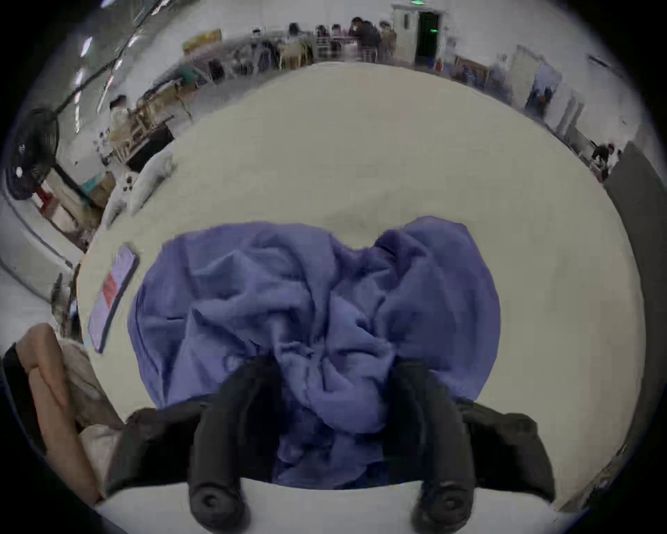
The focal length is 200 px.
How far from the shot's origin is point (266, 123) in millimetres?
286

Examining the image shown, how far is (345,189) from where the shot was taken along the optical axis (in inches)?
7.74

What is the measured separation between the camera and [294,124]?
270mm

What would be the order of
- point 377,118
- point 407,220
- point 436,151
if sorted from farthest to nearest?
point 377,118 → point 436,151 → point 407,220

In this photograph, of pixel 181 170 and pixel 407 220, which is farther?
pixel 181 170

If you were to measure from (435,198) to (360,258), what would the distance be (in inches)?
4.23

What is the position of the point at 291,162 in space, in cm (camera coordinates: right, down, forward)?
(-5.3, -13.3, 22.4)

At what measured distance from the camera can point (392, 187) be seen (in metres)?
0.192

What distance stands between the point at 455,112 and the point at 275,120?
0.377m

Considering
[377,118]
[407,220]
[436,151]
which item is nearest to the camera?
[407,220]

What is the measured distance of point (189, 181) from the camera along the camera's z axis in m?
0.243

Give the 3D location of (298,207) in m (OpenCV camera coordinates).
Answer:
(-0.036, -0.062, 0.194)

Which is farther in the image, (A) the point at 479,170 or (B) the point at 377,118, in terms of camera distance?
(B) the point at 377,118

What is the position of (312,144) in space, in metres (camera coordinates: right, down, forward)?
(-0.029, -0.169, 0.236)

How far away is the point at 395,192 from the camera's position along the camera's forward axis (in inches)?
7.45

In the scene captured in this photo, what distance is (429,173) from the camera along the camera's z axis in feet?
0.646

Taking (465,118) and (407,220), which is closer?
(407,220)

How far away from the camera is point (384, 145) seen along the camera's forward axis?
0.224 metres

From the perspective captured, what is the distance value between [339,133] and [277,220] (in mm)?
170

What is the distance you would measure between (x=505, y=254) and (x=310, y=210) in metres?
0.204

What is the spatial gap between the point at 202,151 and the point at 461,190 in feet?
1.431

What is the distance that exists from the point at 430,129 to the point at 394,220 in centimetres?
21.5

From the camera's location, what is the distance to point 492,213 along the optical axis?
169mm
